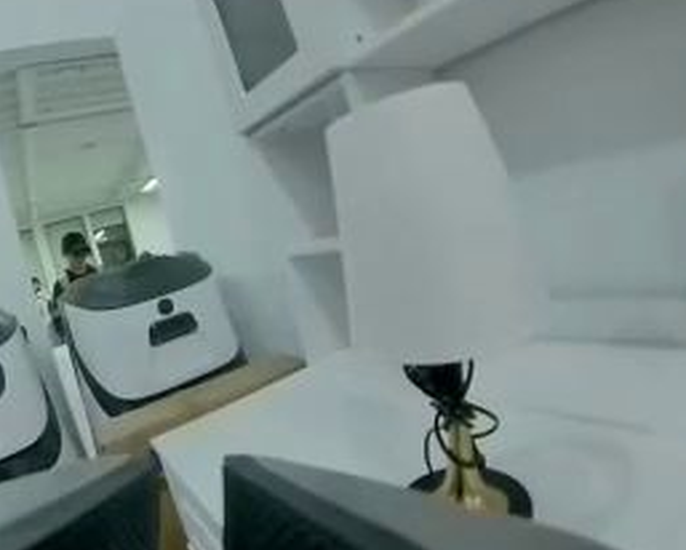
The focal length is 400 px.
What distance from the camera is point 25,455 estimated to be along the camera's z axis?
0.80 metres

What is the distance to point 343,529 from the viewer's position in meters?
0.07

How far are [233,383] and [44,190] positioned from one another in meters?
3.32

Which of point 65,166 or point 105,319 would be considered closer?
point 105,319

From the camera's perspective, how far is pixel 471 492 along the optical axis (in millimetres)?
366

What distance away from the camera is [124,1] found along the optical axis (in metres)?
1.54

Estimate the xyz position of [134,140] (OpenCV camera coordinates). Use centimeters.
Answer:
(-187.3, -129.9, 331.3)

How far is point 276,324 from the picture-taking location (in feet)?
4.40

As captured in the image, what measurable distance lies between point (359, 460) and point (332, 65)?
1.731 feet

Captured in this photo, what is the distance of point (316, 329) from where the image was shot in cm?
83.6

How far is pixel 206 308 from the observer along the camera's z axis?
4.082ft

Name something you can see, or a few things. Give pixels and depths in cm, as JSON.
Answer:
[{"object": "lamp", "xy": [428, 236], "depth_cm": 26.7}]

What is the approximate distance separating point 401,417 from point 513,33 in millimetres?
599

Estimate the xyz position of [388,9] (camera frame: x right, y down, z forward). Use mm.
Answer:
(106, -440, 644)

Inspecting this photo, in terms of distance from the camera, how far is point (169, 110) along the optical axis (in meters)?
1.50

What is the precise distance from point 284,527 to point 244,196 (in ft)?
4.19

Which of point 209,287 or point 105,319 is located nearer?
point 105,319

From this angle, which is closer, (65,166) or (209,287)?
(209,287)
